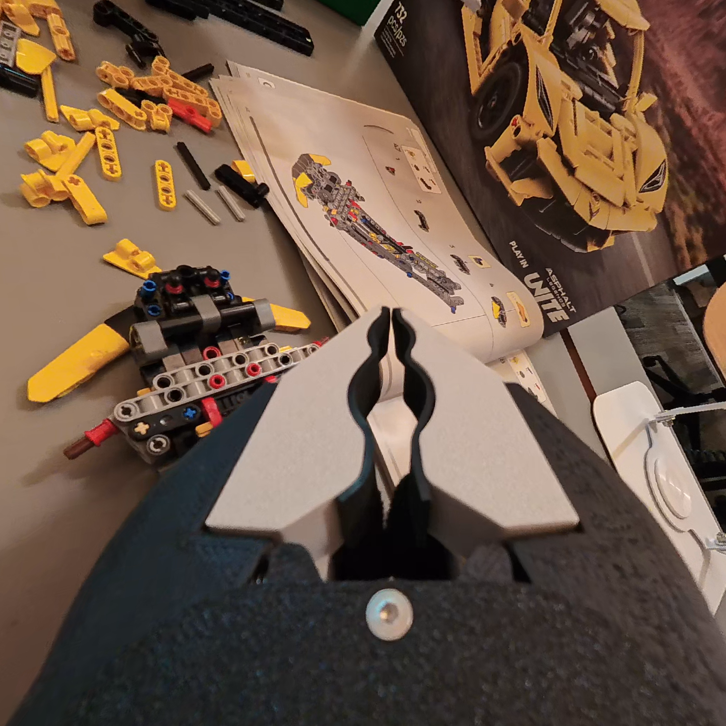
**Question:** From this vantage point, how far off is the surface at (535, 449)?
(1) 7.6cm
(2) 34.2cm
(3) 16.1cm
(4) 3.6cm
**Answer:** 1

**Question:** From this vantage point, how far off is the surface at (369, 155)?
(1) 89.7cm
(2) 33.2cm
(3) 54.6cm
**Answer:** 2

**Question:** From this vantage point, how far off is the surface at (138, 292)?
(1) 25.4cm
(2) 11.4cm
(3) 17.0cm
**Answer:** 3

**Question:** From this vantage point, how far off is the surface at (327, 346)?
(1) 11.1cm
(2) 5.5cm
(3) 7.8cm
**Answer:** 1

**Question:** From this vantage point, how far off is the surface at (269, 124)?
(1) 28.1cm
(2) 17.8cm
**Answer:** 1

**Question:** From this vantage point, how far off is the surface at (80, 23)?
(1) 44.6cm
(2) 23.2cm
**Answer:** 2

